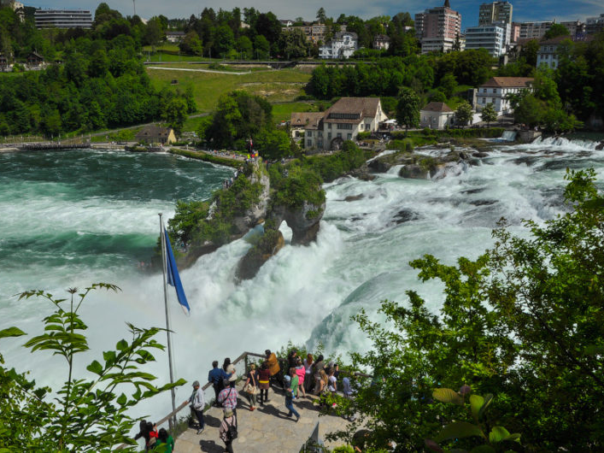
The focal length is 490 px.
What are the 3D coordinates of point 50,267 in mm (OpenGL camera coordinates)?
(-14193, -2288, -27664)

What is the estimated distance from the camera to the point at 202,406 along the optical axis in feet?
36.7

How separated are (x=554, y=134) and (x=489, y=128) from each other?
8198mm

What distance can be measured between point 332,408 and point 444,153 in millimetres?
44104

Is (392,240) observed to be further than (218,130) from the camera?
No

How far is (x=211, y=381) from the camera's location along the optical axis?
39.1 ft

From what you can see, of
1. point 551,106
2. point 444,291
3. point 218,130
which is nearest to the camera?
point 444,291

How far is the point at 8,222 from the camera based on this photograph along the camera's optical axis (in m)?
36.6

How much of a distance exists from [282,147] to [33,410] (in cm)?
5954

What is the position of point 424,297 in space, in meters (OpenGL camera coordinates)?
(4.39, -2.53, -17.68)

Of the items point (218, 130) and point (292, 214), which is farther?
point (218, 130)

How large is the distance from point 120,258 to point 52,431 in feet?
88.1

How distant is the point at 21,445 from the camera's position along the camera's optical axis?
4.08 m

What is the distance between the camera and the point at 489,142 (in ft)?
186

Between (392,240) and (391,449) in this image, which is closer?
(391,449)

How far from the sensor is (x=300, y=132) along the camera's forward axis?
2901 inches

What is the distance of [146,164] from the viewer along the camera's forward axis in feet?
214

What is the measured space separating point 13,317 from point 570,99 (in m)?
69.9

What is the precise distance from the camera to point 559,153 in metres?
46.6

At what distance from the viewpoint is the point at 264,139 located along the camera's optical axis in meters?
64.8

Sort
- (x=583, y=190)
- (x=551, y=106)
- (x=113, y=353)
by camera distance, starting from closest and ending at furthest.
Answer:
(x=113, y=353) → (x=583, y=190) → (x=551, y=106)

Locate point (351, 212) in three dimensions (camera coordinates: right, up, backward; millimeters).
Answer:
(3436, 983, -34084)

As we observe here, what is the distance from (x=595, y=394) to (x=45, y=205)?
148 feet
